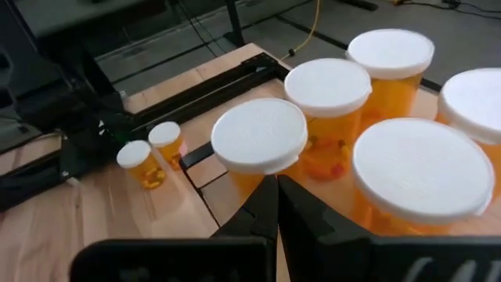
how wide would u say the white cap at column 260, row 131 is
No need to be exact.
44 millimetres
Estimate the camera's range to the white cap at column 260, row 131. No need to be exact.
115 millimetres
